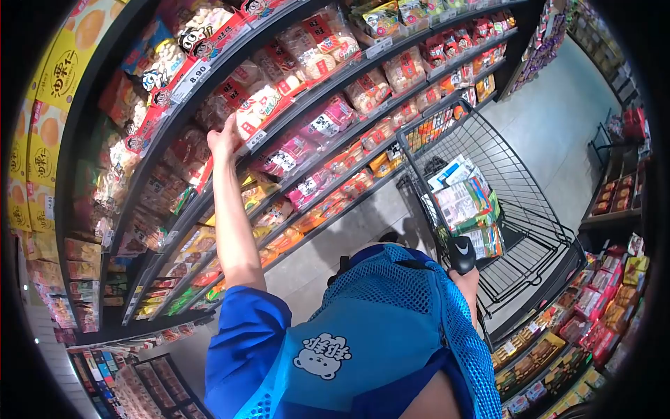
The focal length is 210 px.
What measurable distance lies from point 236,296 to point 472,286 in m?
0.48

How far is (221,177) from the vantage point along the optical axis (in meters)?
0.38

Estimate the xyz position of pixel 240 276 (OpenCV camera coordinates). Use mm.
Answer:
(-159, 122, 332)

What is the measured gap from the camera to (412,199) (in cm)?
136.5

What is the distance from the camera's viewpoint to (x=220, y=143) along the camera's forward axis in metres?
0.39

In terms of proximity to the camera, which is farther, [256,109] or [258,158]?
[258,158]

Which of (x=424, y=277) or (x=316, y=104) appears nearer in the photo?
(x=424, y=277)

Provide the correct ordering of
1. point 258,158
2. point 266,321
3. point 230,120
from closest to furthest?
1. point 266,321
2. point 230,120
3. point 258,158

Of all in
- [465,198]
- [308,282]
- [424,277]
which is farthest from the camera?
[308,282]

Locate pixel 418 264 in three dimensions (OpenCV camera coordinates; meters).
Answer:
(0.180, 0.122, 0.410)

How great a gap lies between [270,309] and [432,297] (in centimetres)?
23.0

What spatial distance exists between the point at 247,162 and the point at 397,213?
3.549 feet

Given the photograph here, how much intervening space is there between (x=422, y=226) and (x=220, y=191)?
124.3cm

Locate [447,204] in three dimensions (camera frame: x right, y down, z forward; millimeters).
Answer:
(452, -5, 752)

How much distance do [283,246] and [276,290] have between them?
1.552 ft

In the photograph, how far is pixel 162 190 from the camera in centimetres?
51.2

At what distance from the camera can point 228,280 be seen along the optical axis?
329 mm

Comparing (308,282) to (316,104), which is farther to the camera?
(308,282)

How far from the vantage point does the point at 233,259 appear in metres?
0.35

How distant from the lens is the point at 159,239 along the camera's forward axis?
57.6 cm

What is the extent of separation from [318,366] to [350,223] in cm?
128.7

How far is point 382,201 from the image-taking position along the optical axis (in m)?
1.41

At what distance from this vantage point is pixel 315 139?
66.8cm
